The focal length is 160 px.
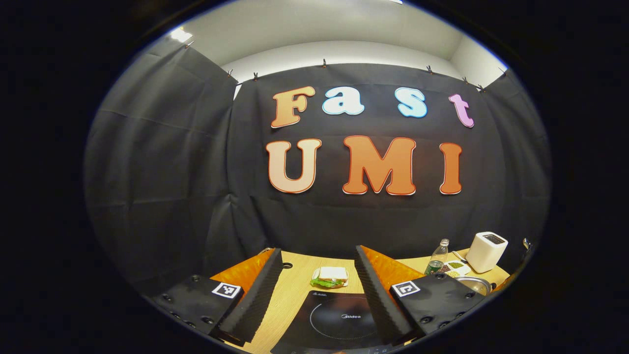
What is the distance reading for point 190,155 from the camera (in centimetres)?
56.2

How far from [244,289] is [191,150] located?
76.7 cm

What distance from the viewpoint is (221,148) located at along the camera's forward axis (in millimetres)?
774

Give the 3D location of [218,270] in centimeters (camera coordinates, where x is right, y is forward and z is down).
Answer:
(-50.5, 58.4, 55.6)

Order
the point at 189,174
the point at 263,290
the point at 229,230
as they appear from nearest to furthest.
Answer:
the point at 263,290 < the point at 189,174 < the point at 229,230

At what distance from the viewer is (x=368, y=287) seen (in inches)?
3.06

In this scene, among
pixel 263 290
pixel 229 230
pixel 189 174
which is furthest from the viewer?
pixel 229 230

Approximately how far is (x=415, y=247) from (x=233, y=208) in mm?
1001

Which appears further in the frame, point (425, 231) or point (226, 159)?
point (226, 159)

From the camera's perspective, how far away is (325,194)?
0.714 metres

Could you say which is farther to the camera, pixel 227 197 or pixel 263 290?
pixel 227 197

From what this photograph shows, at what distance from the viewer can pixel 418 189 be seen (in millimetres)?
597

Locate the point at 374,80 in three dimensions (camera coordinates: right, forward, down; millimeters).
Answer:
(336, 652, -609)

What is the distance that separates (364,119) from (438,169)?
1.452ft

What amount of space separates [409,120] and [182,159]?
3.492 ft

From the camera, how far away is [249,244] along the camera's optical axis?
79.3 cm

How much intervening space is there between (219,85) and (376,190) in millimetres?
1168

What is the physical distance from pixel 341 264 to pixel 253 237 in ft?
1.696

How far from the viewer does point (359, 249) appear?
0.420 feet

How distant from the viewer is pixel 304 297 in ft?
1.196

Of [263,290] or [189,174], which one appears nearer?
[263,290]

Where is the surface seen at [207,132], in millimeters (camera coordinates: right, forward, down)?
(-566, 665, -282)

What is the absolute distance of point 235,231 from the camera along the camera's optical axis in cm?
77.8
